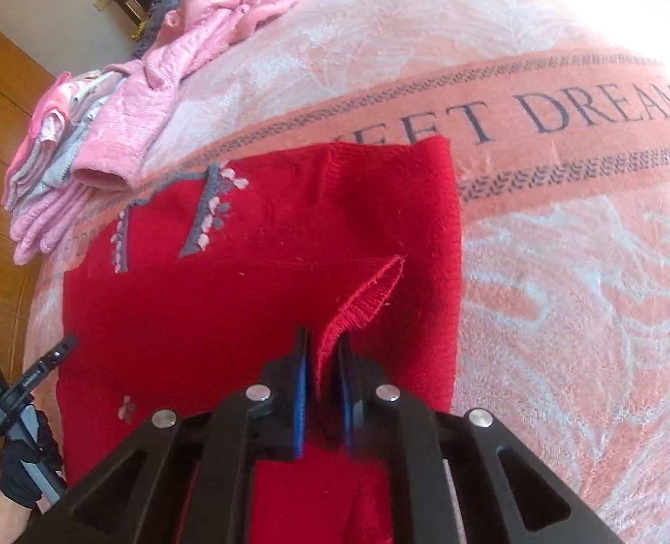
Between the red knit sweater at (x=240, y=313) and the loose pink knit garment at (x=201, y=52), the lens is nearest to the red knit sweater.
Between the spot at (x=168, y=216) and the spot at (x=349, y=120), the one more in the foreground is the spot at (x=349, y=120).
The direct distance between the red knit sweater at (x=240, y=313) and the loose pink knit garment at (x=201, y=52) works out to 506 mm.
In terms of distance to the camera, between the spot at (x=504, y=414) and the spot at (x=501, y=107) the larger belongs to the spot at (x=501, y=107).
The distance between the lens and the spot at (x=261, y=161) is 218 mm.
